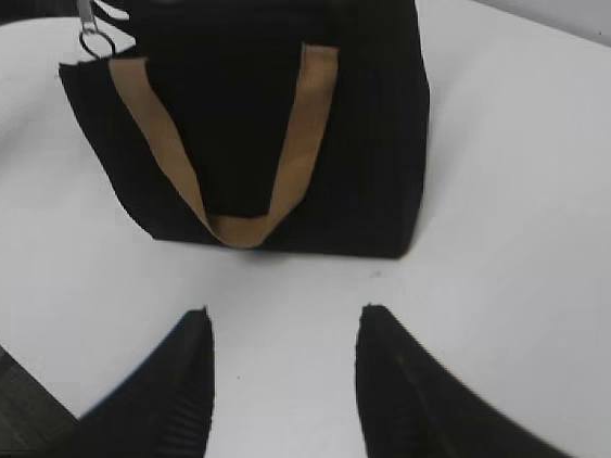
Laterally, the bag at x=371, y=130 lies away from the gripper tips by 6.1 centimeters to the right.
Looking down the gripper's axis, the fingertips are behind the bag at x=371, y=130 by 24.6 centimeters.
